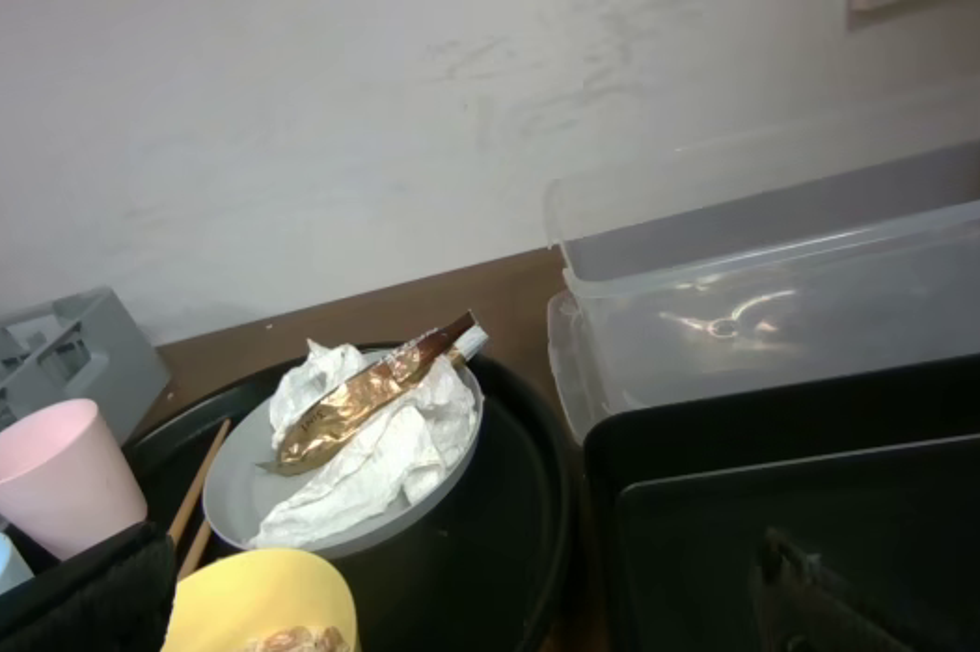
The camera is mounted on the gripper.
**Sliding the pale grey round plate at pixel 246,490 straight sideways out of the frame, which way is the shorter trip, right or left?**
left

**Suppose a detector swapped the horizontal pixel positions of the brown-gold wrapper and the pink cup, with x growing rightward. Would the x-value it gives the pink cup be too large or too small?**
too large

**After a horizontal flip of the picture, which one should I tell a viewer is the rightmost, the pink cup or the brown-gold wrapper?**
the pink cup

